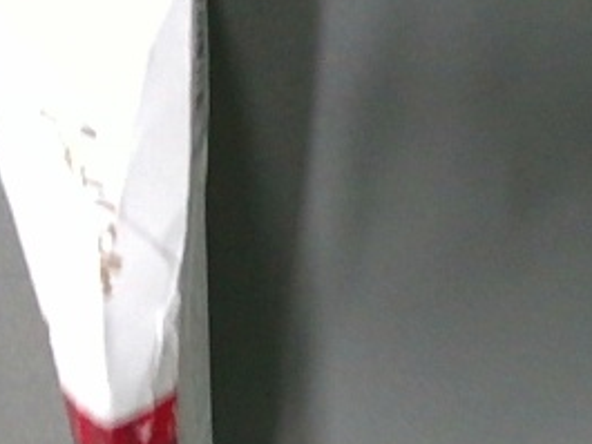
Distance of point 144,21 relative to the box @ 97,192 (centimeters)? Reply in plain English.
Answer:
It comes to 2.9 cm.
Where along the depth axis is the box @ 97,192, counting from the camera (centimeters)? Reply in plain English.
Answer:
That's 14.2 cm.
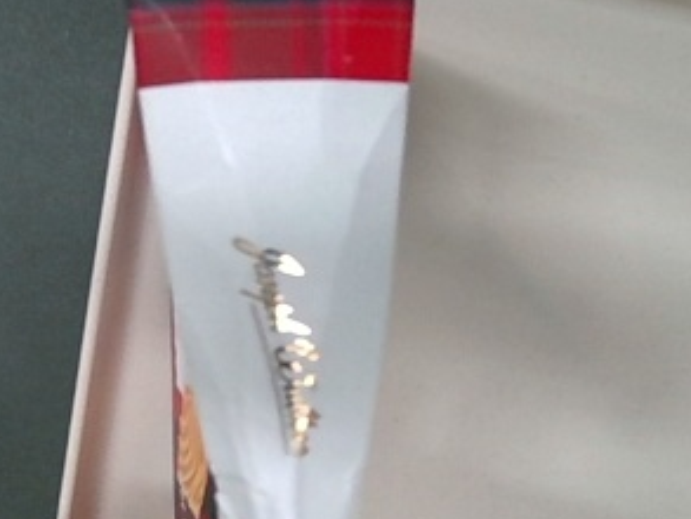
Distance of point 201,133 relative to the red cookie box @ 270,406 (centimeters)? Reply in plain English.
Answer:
It comes to 3.9 cm.
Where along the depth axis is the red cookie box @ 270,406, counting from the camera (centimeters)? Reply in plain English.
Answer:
That's 12.8 cm.
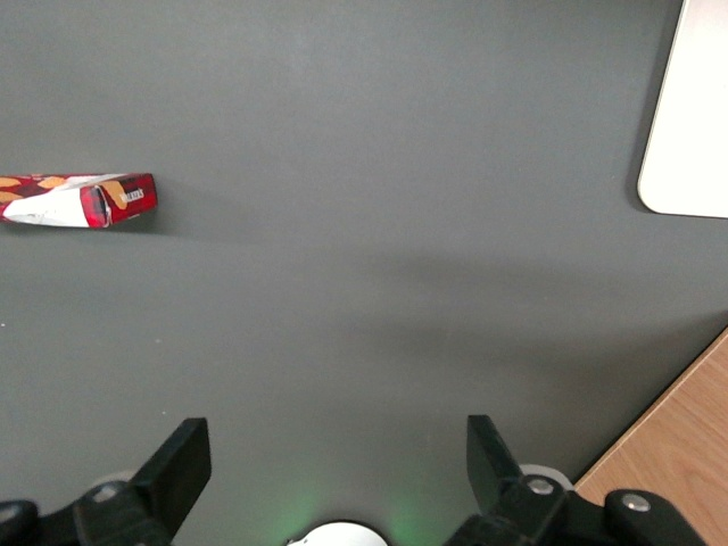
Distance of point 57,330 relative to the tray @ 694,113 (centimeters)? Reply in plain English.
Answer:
It comes to 81.6 cm.
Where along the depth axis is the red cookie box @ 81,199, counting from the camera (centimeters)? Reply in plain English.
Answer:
That's 42.6 cm.
